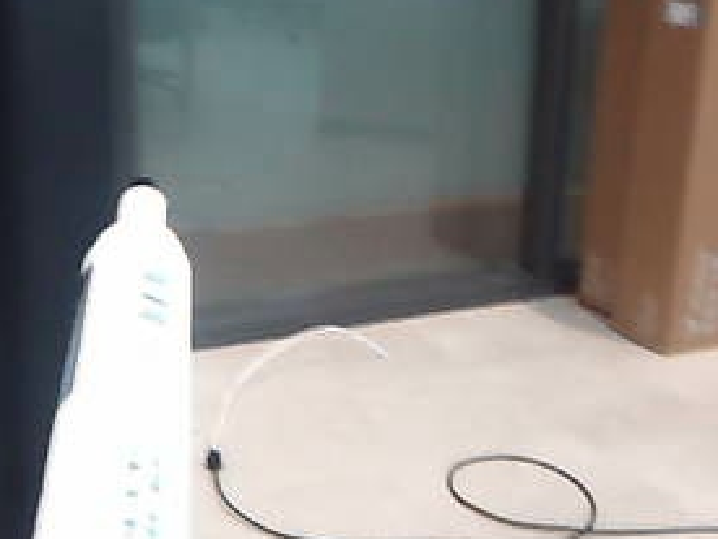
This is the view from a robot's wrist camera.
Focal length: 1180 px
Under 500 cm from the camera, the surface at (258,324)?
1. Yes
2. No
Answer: 1
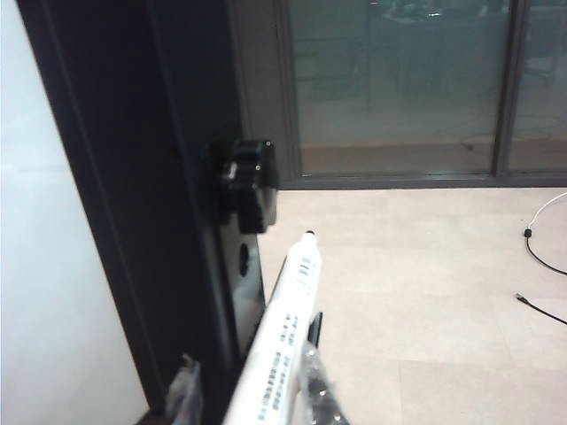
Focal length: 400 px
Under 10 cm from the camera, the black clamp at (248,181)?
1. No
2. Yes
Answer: 2
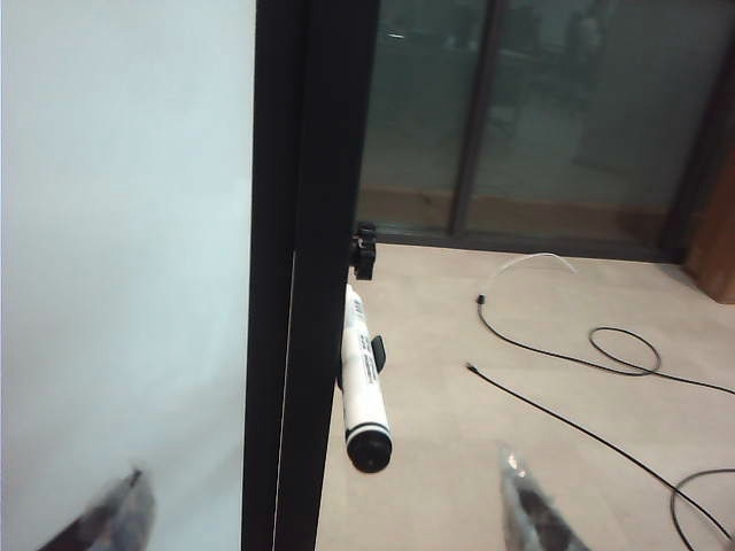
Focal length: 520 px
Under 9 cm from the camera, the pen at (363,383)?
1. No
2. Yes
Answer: 1
